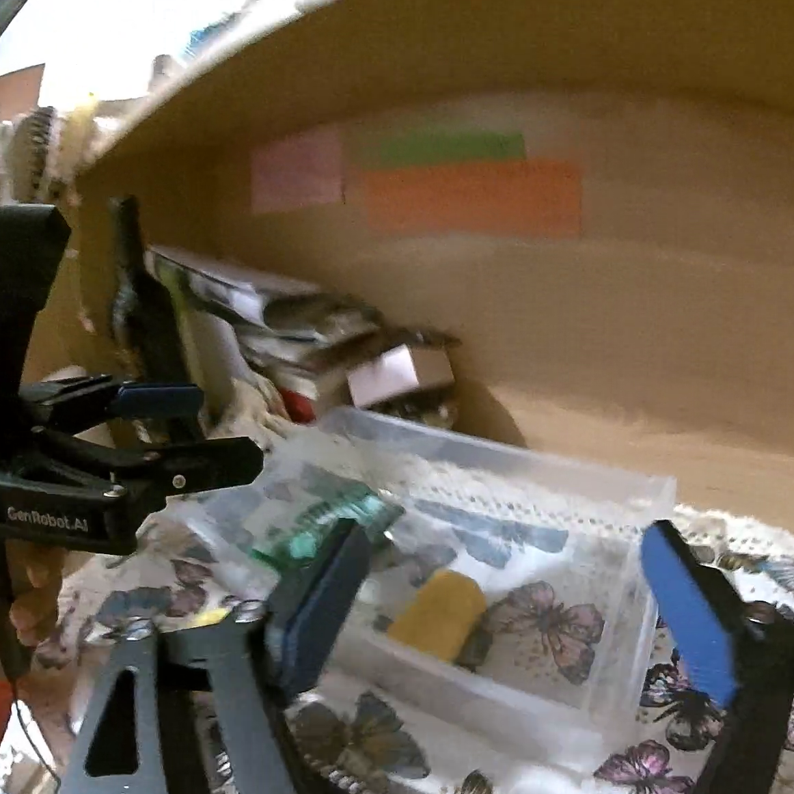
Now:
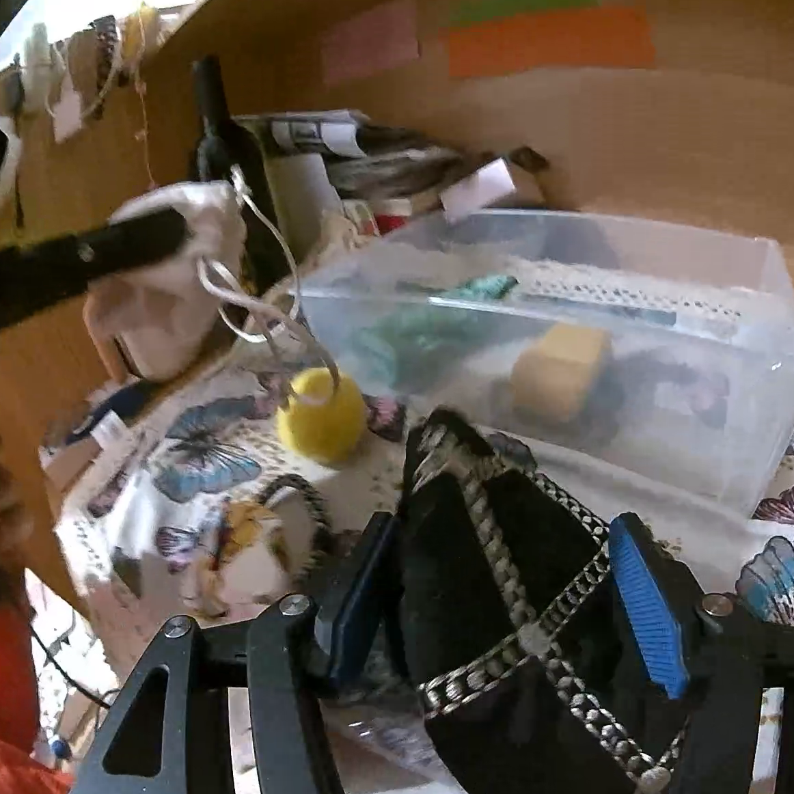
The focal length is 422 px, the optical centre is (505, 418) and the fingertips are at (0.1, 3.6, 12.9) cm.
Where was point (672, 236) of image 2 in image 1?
[566, 469]
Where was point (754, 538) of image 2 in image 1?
out of view
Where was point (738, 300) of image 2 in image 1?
[635, 516]
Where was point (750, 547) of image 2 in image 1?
out of view
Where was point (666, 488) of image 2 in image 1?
[518, 750]
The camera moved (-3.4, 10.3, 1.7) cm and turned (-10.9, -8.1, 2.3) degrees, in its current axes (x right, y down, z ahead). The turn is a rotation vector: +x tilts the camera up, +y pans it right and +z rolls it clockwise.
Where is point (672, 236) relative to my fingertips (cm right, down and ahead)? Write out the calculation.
Same point in image 1: (566, 469)
Lens distortion: too large to triangulate
Depth by eye: about 24.8 cm
Right of the camera: about 11.2 cm
Down from the camera: about -12.2 cm
Offset = (right, down, depth) - fingertips = (11.2, -12.2, 24.8) - (0.1, 3.6, 12.9) = (11.1, -15.8, 11.9) cm
Between the fingers? no
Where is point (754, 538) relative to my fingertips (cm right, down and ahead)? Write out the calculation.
Same point in image 1: out of view, so can't triangulate
Depth by eye: about 14.5 cm
Right of the camera: about 10.2 cm
Down from the camera: about 4.9 cm
Offset = (right, down, depth) - fingertips = (10.2, 4.9, 14.5) - (0.1, 3.6, 12.9) = (10.1, 1.3, 1.6) cm
Between the fingers? no
